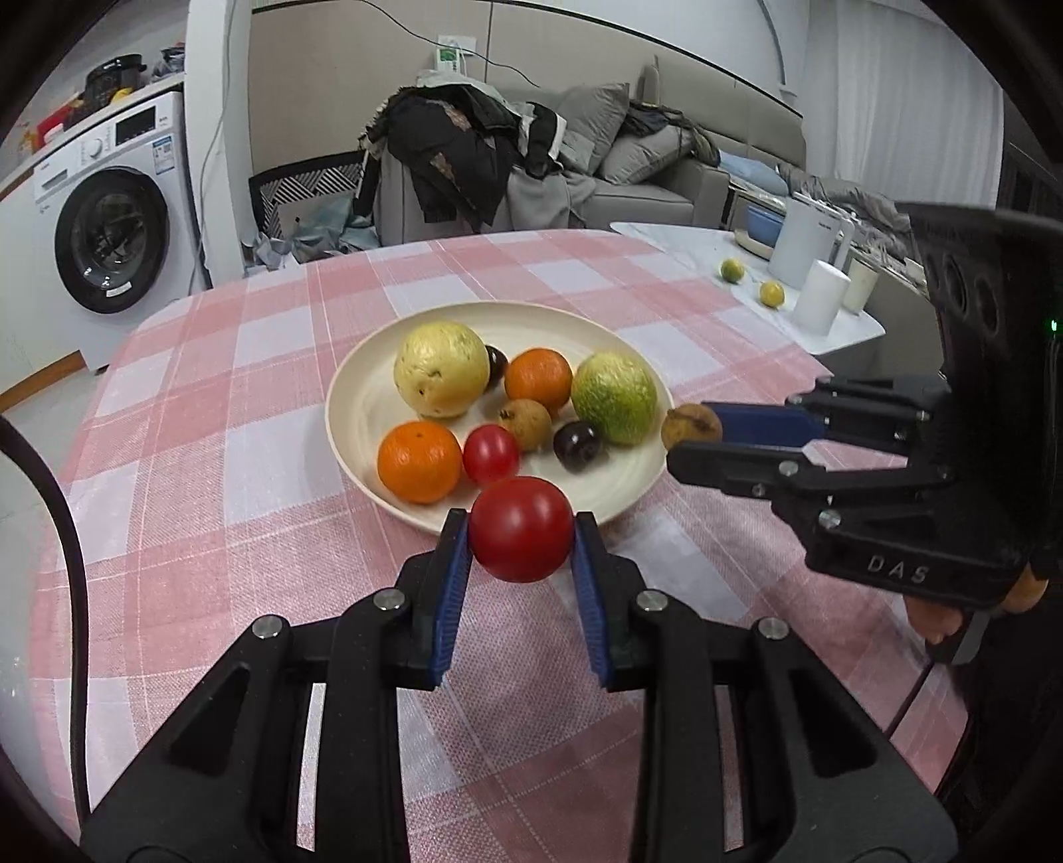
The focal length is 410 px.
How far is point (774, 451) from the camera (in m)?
0.123
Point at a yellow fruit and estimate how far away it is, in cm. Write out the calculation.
Pixel: (440, 369)
Edge pixels: (406, 403), (476, 333)
Apparent size = √((476 − 406)² + (403 − 333)²) = 99 px
Physical size ≈ 5.3 cm
Distance = focal length × physical size ÷ apparent size = 410 × 5.3 ÷ 99 = 21.9 cm
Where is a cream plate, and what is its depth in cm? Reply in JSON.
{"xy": [373, 399], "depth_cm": 23.7}
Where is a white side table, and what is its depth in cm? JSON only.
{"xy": [860, 330], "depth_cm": 69.3}
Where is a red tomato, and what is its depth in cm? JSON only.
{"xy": [522, 528], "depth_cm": 10.8}
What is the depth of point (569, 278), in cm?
40.9
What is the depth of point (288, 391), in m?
0.246
